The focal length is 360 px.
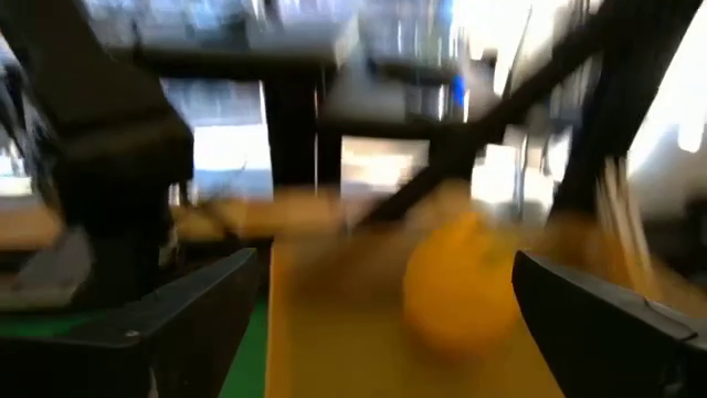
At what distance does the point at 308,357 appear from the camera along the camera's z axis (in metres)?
0.23

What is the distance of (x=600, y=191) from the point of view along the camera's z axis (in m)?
0.28

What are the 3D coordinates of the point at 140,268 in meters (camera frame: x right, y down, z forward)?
(-0.154, 0.047, 0.253)

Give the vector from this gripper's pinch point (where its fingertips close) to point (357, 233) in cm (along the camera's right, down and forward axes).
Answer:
(-1.0, 0.3, 14.7)

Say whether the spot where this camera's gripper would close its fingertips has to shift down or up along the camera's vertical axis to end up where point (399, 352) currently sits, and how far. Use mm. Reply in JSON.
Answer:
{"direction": "down", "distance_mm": 79}

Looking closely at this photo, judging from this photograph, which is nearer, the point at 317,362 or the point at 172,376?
the point at 172,376

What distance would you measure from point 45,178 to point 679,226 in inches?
22.13

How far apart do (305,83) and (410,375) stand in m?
0.41

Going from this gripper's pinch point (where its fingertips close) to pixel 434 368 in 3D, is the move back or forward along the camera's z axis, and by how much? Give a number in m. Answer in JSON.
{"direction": "forward", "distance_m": 0.117}

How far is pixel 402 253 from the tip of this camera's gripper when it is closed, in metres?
0.16

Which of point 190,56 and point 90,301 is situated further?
point 190,56

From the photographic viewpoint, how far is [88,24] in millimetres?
214

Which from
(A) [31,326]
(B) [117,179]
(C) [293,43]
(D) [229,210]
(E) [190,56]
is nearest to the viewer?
(B) [117,179]

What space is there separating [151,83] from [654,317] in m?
0.26

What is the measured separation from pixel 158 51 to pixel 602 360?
0.57m

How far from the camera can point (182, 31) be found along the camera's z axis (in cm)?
55.8

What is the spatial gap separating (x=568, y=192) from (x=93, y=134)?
0.34 m

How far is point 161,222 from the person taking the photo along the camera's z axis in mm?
263

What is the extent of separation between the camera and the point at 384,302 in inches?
10.66

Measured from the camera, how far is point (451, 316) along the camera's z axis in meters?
0.20

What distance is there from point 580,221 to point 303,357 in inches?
9.42

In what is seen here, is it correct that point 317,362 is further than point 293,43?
No

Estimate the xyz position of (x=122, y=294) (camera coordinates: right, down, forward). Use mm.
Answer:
(-171, 67, 258)

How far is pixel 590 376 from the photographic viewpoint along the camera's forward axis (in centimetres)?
7.7

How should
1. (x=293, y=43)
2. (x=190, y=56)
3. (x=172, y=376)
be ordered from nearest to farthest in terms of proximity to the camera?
(x=172, y=376) < (x=190, y=56) < (x=293, y=43)

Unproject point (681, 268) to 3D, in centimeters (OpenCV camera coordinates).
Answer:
(32.0, 6.4, 34.9)

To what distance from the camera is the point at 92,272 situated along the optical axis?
254 millimetres
